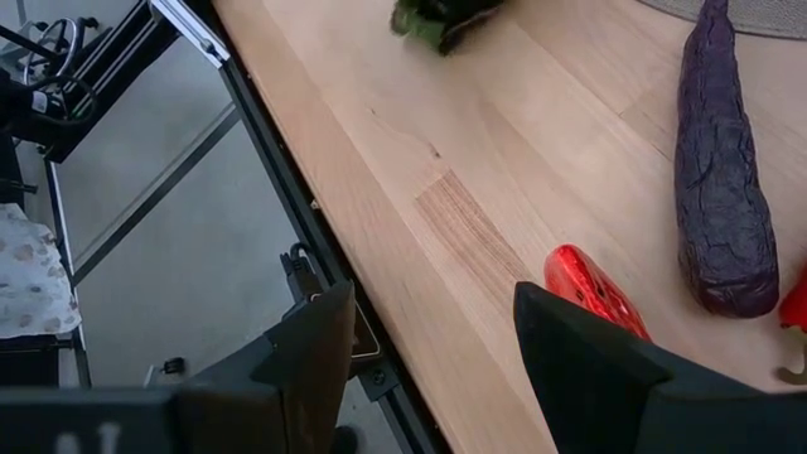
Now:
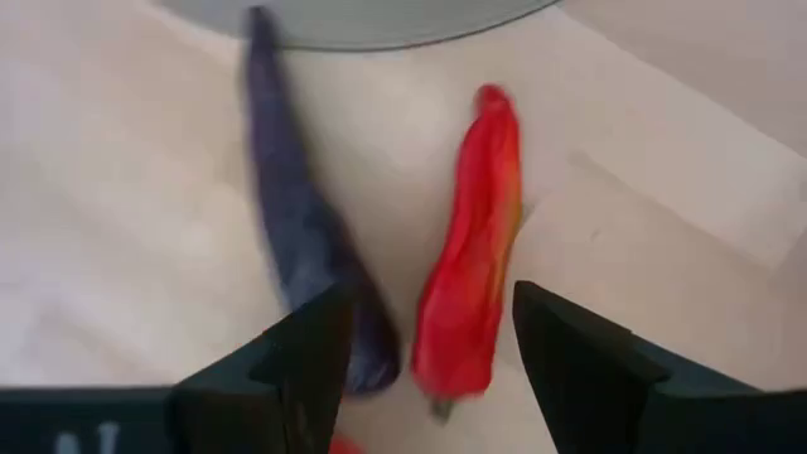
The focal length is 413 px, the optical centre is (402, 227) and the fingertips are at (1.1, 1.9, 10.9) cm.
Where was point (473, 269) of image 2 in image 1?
out of view
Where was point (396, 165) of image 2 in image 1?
out of view
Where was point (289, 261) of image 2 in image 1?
[704, 167]
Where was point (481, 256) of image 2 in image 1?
out of view
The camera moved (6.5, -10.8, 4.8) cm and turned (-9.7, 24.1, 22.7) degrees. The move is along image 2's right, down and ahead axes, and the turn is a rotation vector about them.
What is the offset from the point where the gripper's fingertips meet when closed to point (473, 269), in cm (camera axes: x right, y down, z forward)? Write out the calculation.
Match in image 1: out of view, so can't triangulate
Depth by eye: about 14.9 cm
Right of the camera = (x - centre x) * depth / focal length = (473 - 402) * 14.9 / 413 = 2.6 cm
Down from the camera = (y - centre y) * depth / focal length = (269 - 227) * 14.9 / 413 = 1.5 cm
Offset = (right, down, depth) - fingertips = (2.6, 1.5, 14.9) - (1.1, 1.9, 10.9) = (1.5, -0.4, 4.0) cm
Would the fingertips close on that exact spot? no
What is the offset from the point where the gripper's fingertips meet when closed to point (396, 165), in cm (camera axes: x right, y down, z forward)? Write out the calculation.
Match in image 1: out of view, so can't triangulate
Depth by eye: about 18.3 cm
Right of the camera = (x - centre x) * depth / focal length = (396 - 402) * 18.3 / 413 = -0.3 cm
Down from the camera = (y - centre y) * depth / focal length = (165 - 227) * 18.3 / 413 = -2.7 cm
Offset = (right, down, depth) - fingertips = (-0.3, -2.7, 18.3) - (1.1, 1.9, 10.9) = (-1.4, -4.6, 7.4) cm
Would the fingertips close on that exact spot? no
